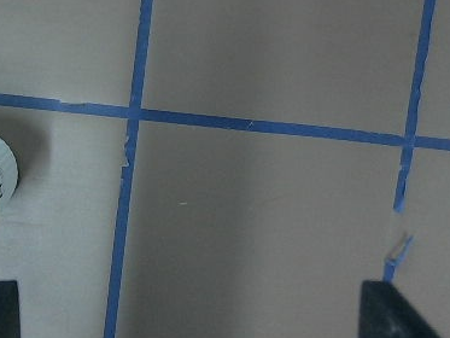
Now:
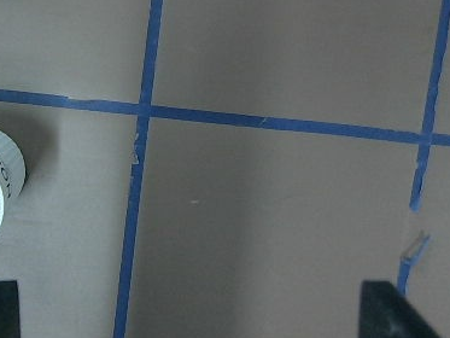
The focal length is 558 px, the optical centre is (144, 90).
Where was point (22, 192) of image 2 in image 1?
[14, 194]
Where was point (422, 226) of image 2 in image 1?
[406, 227]
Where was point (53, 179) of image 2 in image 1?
[45, 181]
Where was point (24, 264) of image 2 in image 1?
[17, 265]
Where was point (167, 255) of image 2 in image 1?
[157, 256]
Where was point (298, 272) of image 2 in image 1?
[286, 272]
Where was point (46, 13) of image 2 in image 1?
[38, 19]
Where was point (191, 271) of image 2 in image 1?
[180, 271]
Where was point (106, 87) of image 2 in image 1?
[97, 91]
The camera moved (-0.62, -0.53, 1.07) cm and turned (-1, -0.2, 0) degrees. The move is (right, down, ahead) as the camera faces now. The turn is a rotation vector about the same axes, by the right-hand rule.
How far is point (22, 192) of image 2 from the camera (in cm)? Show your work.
Match in image 1: (14, 194)
Lens distortion: small
Without the rotation = (14, 194) rotated by (1, 0.2, 0) degrees = (16, 184)
Shift in y = 184 - 192 = -8 px, too small to triangulate
Depth by eye ≈ 44.6 cm
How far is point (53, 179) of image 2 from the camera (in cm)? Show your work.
Match in image 1: (45, 181)
Lens distortion: small
Without the rotation = (45, 181) rotated by (1, 0.2, 0) degrees = (47, 171)
Shift in y = 171 - 179 = -8 px, too small to triangulate
Depth by eye ≈ 44.5 cm
